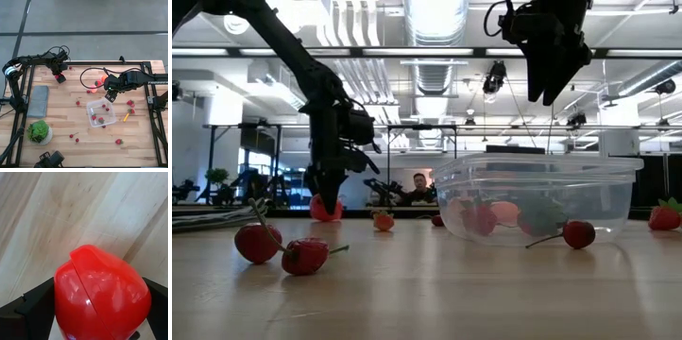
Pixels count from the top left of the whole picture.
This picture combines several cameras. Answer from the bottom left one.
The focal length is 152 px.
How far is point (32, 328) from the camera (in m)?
0.065
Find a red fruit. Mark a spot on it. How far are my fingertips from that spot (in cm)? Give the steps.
Where the fingertips would meet: at (98, 284), depth ~ 11.0 cm
Red fruit: at (102, 299), depth ~ 7.7 cm
Forward = object depth - fingertip depth = 7.7 - 11.0 = -3.3 cm
Right of the fingertips ~ -0.1 cm
Down from the fingertips ~ 0.2 cm
Total distance = sqrt(forward**2 + right**2 + down**2) = sqrt((-3.3)**2 + (-0.1)**2 + 0.2**2) = 3.3 cm
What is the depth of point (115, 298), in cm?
7.7
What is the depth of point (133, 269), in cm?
9.2
